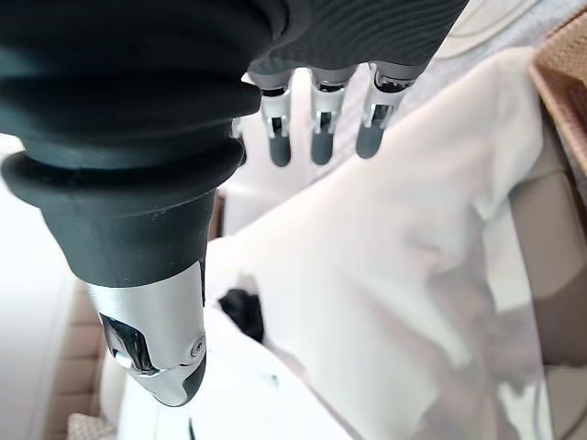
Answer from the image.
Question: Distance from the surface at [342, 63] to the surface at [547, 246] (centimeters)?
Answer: approx. 39.0 cm

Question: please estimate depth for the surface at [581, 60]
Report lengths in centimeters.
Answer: approx. 36.8 cm

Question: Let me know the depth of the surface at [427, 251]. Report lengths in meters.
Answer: approx. 0.337 m

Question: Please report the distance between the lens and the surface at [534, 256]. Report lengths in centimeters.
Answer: approx. 34.9 cm

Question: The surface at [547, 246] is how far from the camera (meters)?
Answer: approx. 0.344 m

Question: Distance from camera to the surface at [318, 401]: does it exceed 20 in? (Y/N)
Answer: N

